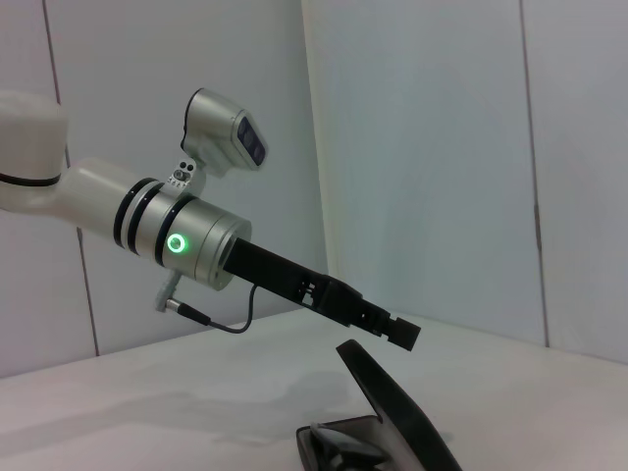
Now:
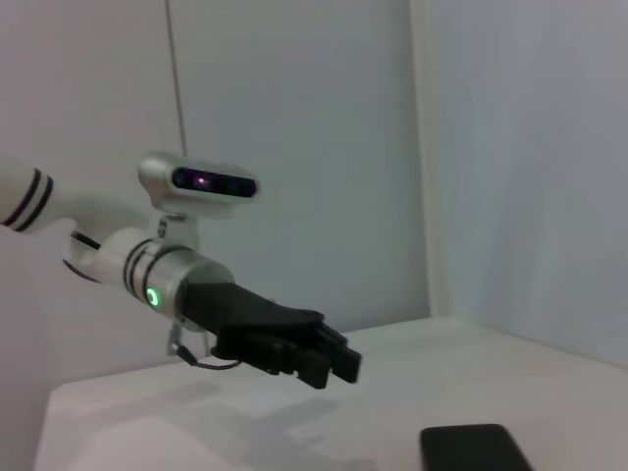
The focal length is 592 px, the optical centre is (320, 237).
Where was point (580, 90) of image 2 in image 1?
[459, 73]
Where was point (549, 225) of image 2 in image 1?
[437, 204]
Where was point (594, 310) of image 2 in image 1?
[479, 283]
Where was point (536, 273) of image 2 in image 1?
[426, 252]
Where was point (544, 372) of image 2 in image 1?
[436, 345]
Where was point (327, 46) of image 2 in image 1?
[214, 30]
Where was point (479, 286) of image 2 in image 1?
[375, 268]
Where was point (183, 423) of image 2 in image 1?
[68, 426]
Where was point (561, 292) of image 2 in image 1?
[450, 269]
